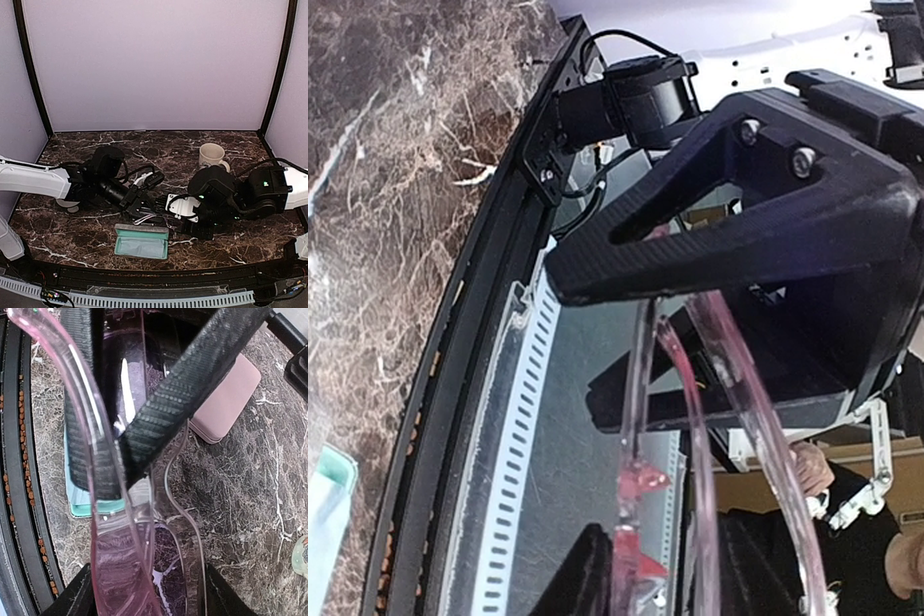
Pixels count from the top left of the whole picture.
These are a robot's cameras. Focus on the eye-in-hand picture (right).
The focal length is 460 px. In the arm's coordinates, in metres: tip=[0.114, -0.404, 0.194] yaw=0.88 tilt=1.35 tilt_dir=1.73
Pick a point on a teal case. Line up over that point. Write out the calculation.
Teal case: pixel (329, 495)
Where the gripper would land: (662, 540)
Error right in the picture ≈ 0.024 m (measured parallel to the ground, though from here the point appears left of the landing spot)
Error up in the picture ≈ -0.005 m (measured parallel to the ground, though from here the point appears above the landing spot)
Picture right, in the arm's axes = (cos(yaw), sin(yaw)) = (cos(0.88), sin(0.88)) = (0.637, 0.771)
Picture up, in the arm's axes = (-sin(yaw), cos(yaw)) = (-0.771, 0.637)
Move = error right × picture right + error up × picture up = 0.024 × (0.637, 0.771) + (-0.005) × (-0.771, 0.637) = (0.019, 0.015) m
Goal = tip + move = (0.114, -0.404) + (0.019, 0.015) = (0.133, -0.389) m
Length of the move = √(0.019² + 0.015²) = 0.024 m
Lined up before moving (within 0.02 m)? 0.024 ≥ 0.02, so no
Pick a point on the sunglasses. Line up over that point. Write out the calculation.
Sunglasses: pixel (690, 402)
Where the gripper would land: (662, 540)
Error right in the picture ≈ 0.019 m
Error up in the picture ≈ 0.035 m
Picture right, in the arm's axes = (cos(yaw), sin(yaw)) = (cos(0.88), sin(0.88)) = (0.637, 0.771)
Picture up, in the arm's axes = (-sin(yaw), cos(yaw)) = (-0.771, 0.637)
Move = error right × picture right + error up × picture up = 0.019 × (0.637, 0.771) + 0.035 × (-0.771, 0.637) = (-0.015, 0.037) m
Goal = tip + move = (0.114, -0.404) + (-0.015, 0.037) = (0.099, -0.367) m
Length of the move = √((-0.015)² + 0.037²) = 0.040 m
Lined up before moving (within 0.02 m)? 0.040 ≥ 0.02, so no
